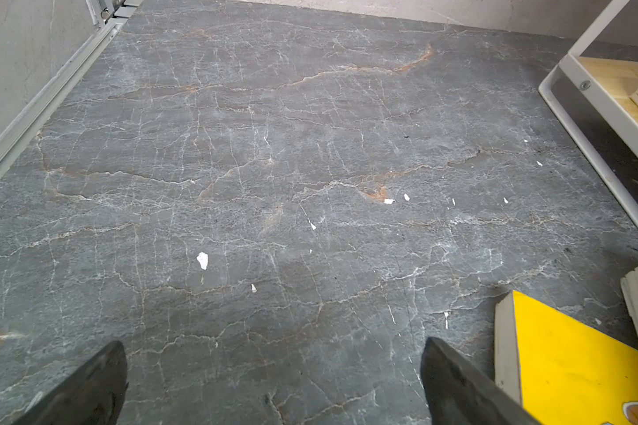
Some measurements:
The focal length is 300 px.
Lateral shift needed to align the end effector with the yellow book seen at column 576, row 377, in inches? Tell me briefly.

About 5.4in to the right, I think.

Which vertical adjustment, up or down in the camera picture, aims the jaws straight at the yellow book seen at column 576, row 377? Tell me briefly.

That's a move down.

